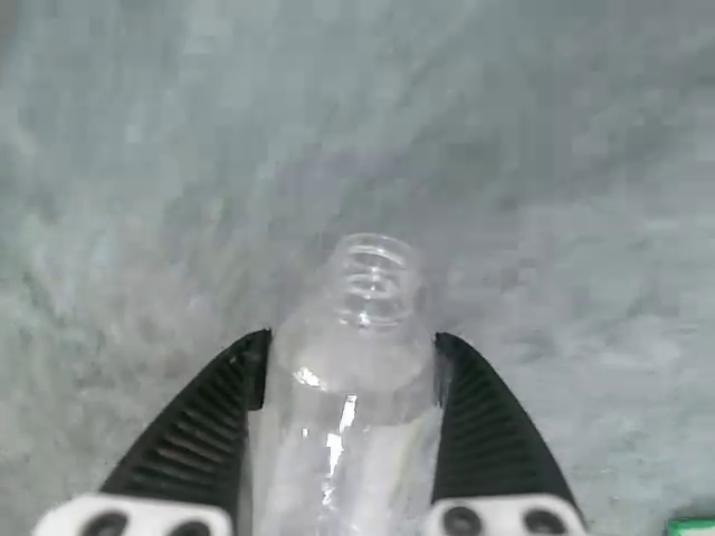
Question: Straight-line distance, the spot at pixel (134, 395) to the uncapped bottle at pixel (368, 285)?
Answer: 9.4 cm

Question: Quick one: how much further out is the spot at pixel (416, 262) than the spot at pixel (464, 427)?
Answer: 6.2 cm

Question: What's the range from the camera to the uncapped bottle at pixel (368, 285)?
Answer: 14.9 cm

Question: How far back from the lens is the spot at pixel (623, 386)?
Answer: 18.4 cm

